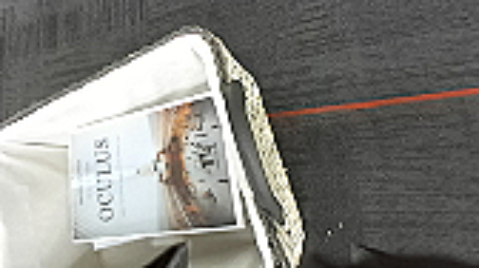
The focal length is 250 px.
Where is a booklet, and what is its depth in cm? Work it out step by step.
Position in the image: (155, 186)
Opposite edges: (147, 111), (158, 233)
Size in the image = √((158 - 147)² + (233 - 111)²) = 122 px
Real size ≈ 16.7 cm
Depth = focal length × real size / size in the image = 250 × 16.7 / 122 = 34.2 cm
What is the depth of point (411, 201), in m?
0.329
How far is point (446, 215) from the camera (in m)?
0.316
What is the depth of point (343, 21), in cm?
37.5
